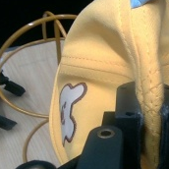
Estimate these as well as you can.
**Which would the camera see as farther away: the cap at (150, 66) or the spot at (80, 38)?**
spot at (80, 38)

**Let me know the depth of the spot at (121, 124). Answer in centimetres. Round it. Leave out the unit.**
8

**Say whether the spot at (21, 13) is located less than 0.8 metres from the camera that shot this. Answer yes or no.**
No.

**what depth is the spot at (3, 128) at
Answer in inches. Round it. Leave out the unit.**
17

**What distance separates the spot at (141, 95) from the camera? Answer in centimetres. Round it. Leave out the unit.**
9

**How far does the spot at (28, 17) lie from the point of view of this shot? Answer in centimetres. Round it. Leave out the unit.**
149

